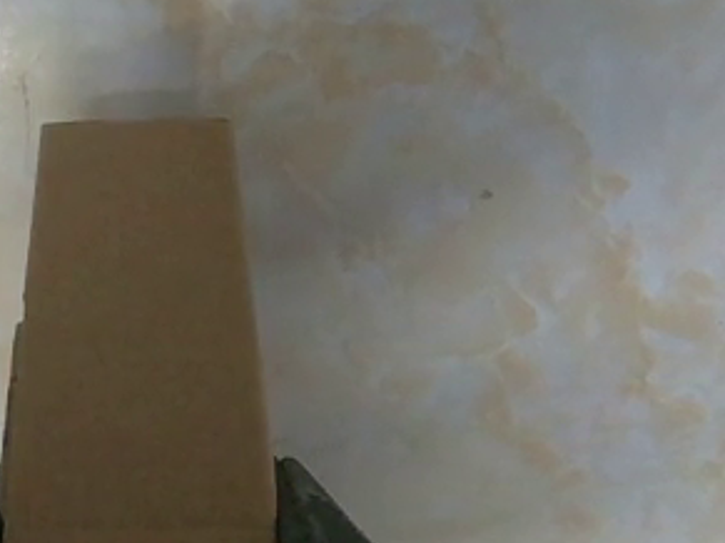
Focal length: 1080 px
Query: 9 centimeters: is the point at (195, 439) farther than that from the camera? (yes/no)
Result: Yes.
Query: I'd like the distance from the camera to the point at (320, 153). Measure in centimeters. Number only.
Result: 20.9
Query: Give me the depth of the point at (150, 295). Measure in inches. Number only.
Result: 5.6
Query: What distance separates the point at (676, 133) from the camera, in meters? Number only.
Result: 0.227
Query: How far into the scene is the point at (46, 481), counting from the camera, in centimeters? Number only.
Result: 11.8
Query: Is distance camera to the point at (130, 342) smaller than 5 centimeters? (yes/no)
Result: No.
